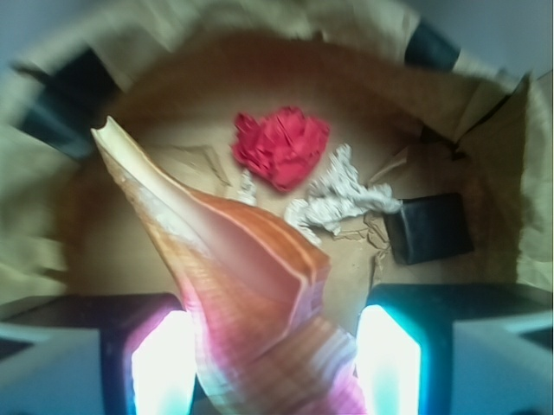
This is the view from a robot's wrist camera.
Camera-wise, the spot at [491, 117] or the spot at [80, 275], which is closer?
The spot at [491, 117]
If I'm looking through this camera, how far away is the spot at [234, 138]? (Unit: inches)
~7.7 in
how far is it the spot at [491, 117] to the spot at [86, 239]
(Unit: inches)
~9.1 in
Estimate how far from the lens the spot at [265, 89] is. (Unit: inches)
~7.2 in
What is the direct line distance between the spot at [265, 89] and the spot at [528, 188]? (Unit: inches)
~5.8 in
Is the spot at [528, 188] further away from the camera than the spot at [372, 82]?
Nope
